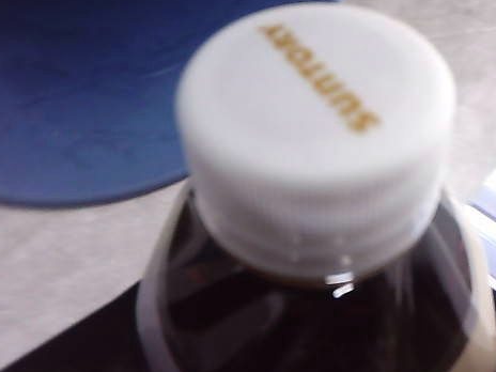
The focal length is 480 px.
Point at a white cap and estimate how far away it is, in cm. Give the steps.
Location: (316, 105)
Endpoints: (294, 278), (327, 3)
Size in pixels = √((327 − 294)² + (278 − 3)²) = 277 px
Real size ≈ 4.2 cm
Depth = focal length × real size / size in pixels = 480 × 4.2 / 277 = 7.3 cm
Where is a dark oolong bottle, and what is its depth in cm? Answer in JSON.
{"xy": [316, 262], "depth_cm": 7.3}
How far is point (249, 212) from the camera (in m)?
0.069
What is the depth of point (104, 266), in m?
0.248
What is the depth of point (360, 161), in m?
0.063
